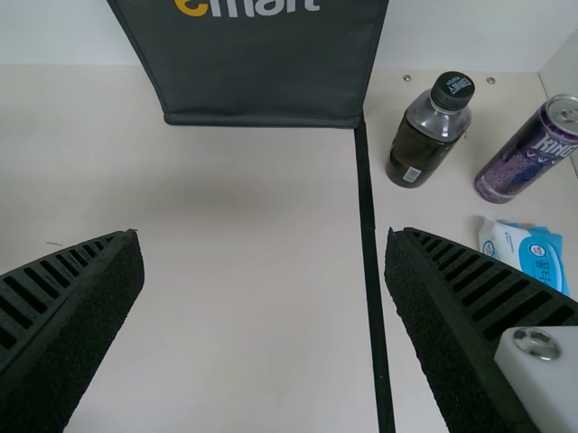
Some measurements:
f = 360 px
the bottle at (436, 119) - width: 6.7cm
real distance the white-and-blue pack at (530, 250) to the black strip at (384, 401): 25.0cm
